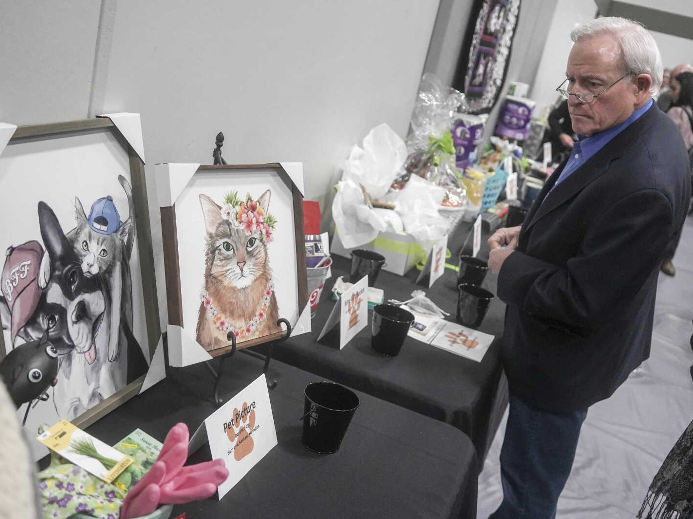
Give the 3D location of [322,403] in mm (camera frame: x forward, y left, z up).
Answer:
(1017, 40, -243)

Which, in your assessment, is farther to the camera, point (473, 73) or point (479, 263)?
point (473, 73)

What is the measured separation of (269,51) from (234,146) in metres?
0.23

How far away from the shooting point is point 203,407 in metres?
1.03

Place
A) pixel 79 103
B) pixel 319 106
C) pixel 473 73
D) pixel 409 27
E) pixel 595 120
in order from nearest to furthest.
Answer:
pixel 79 103 → pixel 595 120 → pixel 319 106 → pixel 409 27 → pixel 473 73

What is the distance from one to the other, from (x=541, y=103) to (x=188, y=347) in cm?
557

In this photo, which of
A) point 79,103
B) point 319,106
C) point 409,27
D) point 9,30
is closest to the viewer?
point 9,30

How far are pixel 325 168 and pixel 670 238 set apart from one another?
1073mm

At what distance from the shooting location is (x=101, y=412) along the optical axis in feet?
2.99

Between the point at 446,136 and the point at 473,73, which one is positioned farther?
the point at 473,73

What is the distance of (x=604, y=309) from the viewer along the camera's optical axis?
1.19 metres

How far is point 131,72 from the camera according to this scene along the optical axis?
1.01 meters

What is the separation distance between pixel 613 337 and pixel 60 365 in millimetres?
1079

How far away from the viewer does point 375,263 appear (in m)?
1.66

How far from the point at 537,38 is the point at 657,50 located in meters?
4.18

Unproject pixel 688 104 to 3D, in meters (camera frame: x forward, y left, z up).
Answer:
(4.39, -2.49, 1.14)

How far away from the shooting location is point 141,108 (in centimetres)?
106

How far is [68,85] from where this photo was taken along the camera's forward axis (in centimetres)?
90

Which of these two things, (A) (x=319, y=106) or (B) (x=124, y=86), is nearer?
(B) (x=124, y=86)

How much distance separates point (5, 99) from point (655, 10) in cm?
974

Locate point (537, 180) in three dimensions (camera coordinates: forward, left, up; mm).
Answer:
(3743, -1185, 495)

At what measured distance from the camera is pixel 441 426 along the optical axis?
1120 mm

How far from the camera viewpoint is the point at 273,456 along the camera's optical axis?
0.94 m
